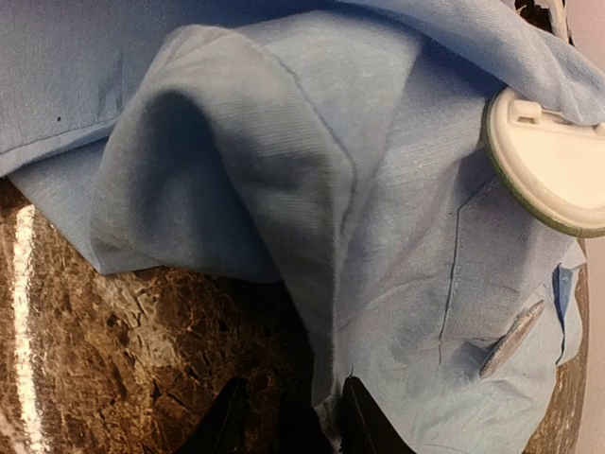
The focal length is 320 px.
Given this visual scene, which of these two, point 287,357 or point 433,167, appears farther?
point 287,357

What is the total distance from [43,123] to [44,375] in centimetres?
8.1

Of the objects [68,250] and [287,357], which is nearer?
[68,250]

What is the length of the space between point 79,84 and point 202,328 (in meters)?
0.092

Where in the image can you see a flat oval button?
[510,342]

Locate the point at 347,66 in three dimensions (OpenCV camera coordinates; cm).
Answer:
(0.9, -2.9, 5.2)

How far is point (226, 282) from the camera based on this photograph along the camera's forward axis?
0.367 ft

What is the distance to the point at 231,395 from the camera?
7.9 centimetres

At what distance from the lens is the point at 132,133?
5.2cm

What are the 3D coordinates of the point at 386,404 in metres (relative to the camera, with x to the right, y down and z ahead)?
(0.042, 0.080, 0.127)

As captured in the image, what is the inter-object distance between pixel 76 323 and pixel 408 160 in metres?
0.107

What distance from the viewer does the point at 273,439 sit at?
10.8 centimetres

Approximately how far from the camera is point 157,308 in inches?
3.91

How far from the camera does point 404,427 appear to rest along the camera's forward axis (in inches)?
5.19

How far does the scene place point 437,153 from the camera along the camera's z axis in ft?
0.206

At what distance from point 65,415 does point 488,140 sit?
14.5 centimetres

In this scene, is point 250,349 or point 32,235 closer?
point 32,235

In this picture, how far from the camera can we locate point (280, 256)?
2.56 inches
